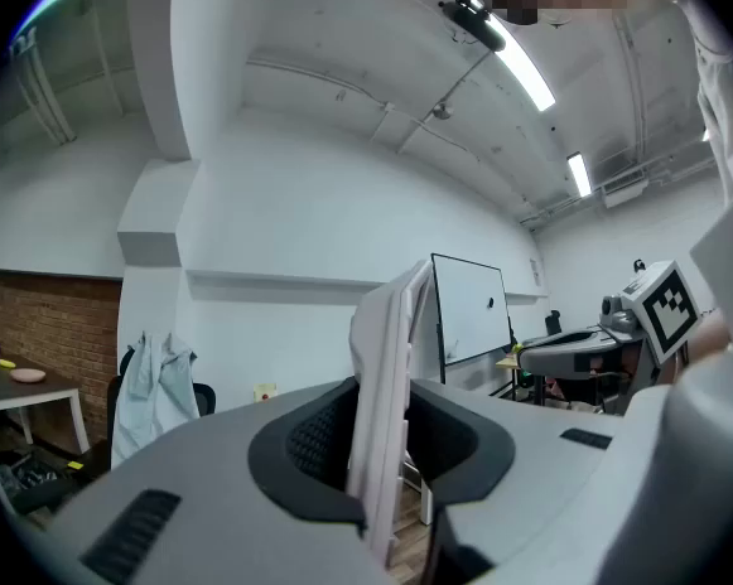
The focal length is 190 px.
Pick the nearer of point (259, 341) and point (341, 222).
point (259, 341)
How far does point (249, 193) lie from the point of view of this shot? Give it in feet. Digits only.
3.6
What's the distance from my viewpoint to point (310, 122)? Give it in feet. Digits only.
4.7
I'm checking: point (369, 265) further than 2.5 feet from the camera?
Yep.
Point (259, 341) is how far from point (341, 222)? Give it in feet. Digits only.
3.3
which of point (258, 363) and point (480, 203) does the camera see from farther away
point (480, 203)
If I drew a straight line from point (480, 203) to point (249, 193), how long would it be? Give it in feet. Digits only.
10.0
